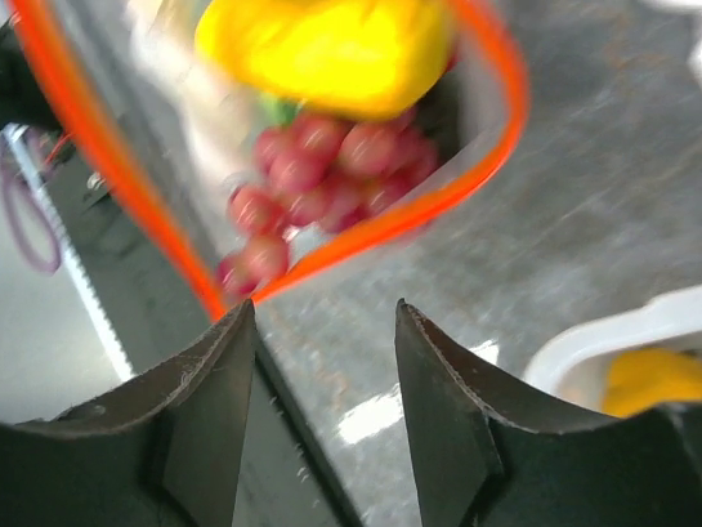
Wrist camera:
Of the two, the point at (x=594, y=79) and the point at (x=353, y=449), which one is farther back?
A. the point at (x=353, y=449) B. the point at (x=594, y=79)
A
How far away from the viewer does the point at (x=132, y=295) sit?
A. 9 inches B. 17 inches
B
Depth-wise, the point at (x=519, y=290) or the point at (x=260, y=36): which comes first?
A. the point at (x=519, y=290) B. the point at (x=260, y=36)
B
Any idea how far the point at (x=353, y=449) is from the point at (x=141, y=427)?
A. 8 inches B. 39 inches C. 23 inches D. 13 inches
D
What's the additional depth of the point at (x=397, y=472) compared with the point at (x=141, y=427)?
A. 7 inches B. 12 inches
B
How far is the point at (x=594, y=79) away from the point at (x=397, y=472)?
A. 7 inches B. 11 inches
B
